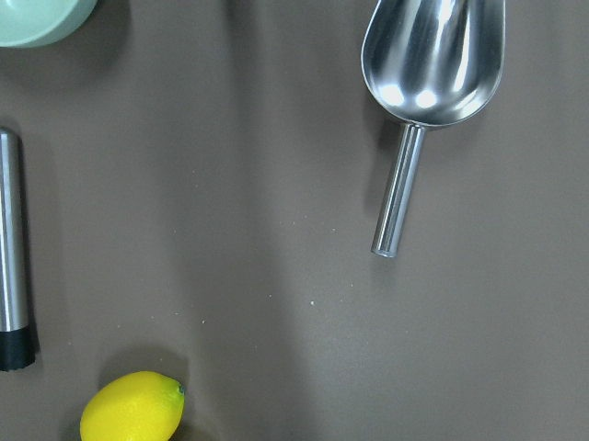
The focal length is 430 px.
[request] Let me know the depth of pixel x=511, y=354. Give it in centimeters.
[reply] 36.4 cm.
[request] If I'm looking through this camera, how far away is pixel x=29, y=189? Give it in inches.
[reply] 14.8 in.
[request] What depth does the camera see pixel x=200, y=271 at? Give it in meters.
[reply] 0.374 m.
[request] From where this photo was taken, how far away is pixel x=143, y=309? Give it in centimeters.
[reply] 38.2 cm.
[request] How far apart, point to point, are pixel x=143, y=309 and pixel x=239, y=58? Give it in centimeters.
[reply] 23.4 cm.
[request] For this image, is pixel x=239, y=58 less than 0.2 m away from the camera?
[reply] No.
